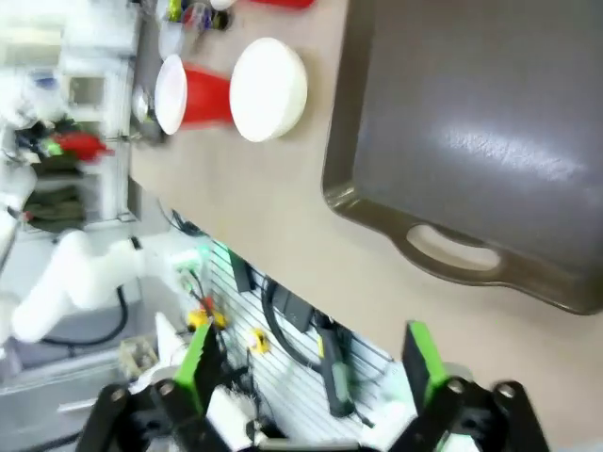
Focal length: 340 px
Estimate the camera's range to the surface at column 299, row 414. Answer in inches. 28.7 inches
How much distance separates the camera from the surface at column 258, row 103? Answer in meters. 0.403 meters
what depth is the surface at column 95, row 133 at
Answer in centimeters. 332.5 centimeters
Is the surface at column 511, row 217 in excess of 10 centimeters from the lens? yes
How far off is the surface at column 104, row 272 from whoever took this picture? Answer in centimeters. 74.4 centimeters
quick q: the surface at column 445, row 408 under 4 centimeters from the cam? no
